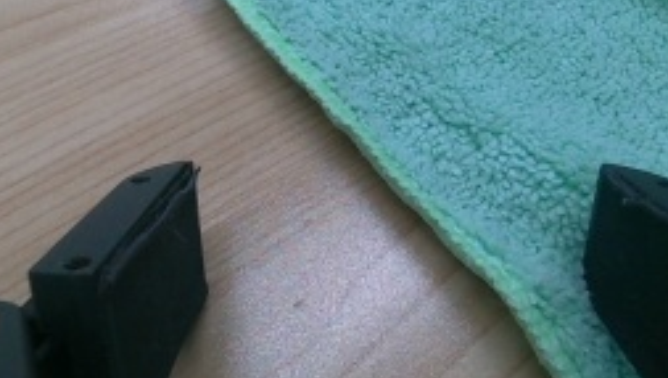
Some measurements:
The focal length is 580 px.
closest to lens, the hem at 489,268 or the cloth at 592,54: the hem
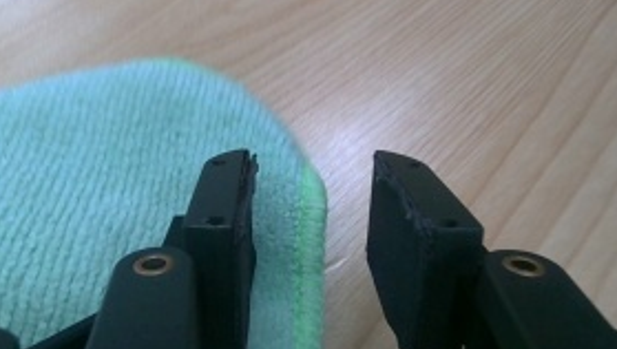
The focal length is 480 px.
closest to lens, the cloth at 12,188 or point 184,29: the cloth at 12,188
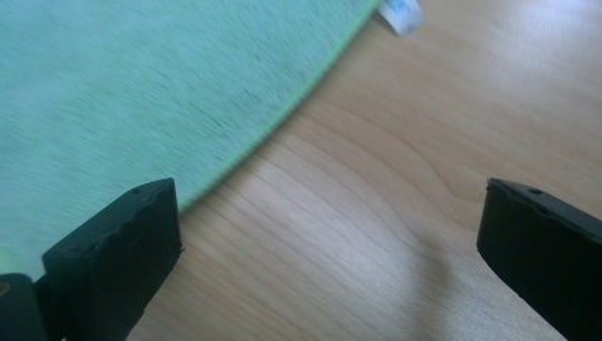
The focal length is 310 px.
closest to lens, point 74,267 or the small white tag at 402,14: point 74,267
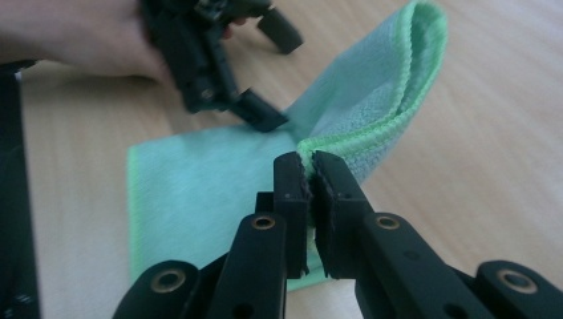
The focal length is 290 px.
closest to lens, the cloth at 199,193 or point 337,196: point 337,196
